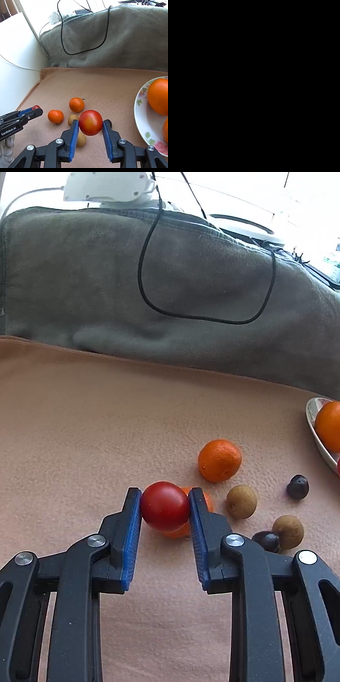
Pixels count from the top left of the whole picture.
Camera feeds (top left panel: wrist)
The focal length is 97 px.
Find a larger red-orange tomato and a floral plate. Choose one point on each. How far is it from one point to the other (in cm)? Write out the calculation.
Larger red-orange tomato: at (90, 122), depth: about 10.6 cm
Floral plate: at (140, 117), depth: about 14.9 cm
Difference in the image plane: about 8.8 cm
Depth difference = 14.9 - 10.6 = 4.3 cm
Distance = sqrt(difference in the image plane^2 + depth difference^2) = sqrt(8.8^2 + 4.3^2) = 9.8 cm
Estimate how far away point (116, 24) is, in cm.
17.4
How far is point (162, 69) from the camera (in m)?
0.197
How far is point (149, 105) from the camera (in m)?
0.166
